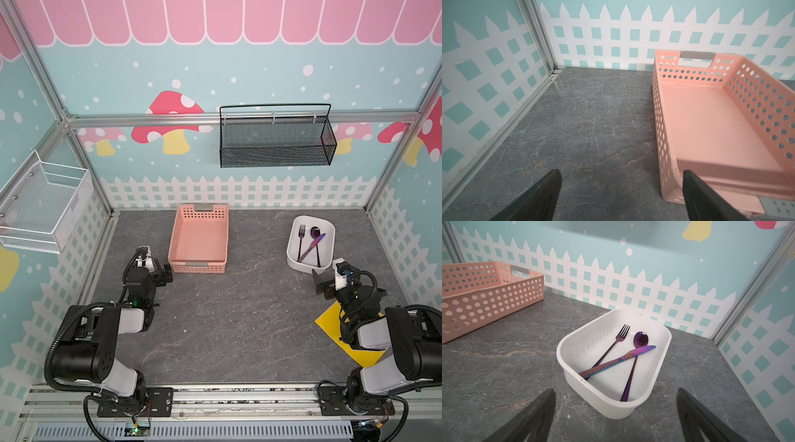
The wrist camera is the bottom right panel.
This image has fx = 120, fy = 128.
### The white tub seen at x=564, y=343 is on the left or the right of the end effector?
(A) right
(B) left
B

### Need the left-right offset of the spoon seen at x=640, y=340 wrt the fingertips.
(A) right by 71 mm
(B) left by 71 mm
A

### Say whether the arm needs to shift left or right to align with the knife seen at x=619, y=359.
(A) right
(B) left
A

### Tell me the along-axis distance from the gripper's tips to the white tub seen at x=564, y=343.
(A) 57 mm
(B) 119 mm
B

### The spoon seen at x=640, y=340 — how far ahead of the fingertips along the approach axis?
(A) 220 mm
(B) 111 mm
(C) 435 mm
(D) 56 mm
A

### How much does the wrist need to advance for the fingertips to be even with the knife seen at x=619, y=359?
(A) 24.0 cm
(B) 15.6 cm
B

